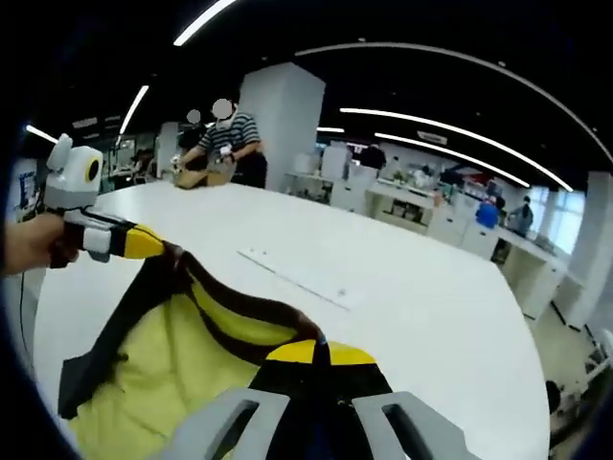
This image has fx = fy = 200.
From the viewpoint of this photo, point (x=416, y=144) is 4.21 m away.
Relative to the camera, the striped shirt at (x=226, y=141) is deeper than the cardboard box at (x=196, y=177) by 0.32 m.
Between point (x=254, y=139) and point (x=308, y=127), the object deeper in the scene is point (x=308, y=127).
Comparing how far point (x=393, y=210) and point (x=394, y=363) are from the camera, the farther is point (x=393, y=210).
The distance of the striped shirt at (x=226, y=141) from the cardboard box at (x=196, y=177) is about 0.53 m.
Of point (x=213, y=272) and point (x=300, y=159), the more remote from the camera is point (x=300, y=159).
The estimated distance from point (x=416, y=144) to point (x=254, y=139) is 4.42 m.
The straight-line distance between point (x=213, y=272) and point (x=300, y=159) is 2.54 m.
